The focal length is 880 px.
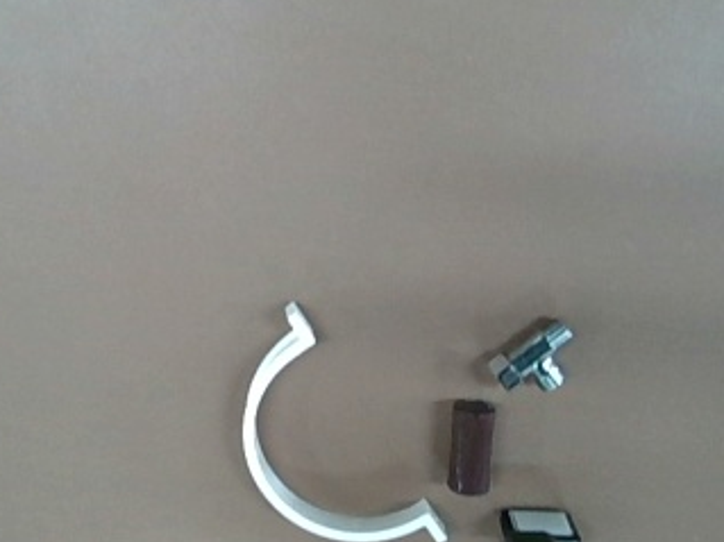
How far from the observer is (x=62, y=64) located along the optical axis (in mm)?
563

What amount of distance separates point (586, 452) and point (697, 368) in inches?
3.85

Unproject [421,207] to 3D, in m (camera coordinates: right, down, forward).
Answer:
(0.039, -0.043, 0.600)

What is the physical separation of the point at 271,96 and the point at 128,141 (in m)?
0.100

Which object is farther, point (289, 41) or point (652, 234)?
point (652, 234)

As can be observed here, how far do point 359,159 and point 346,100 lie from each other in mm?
40

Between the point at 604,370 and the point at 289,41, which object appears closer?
the point at 289,41

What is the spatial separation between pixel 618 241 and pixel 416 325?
149 millimetres

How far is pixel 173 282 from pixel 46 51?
175mm

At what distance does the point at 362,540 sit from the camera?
62.8 centimetres

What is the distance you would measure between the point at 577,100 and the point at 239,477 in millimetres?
352

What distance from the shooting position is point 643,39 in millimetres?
585

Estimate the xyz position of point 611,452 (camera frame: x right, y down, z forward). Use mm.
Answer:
(178, 130, 648)

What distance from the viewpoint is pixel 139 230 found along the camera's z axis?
1.939 ft

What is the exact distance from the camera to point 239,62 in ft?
1.873

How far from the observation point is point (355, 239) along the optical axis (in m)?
0.602

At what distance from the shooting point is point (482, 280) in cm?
61.4

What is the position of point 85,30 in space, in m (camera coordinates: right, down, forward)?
(-0.181, -0.158, 0.560)

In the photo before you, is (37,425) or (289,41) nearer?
(289,41)

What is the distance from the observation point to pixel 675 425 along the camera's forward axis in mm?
646

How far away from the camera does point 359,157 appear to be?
1.934 feet
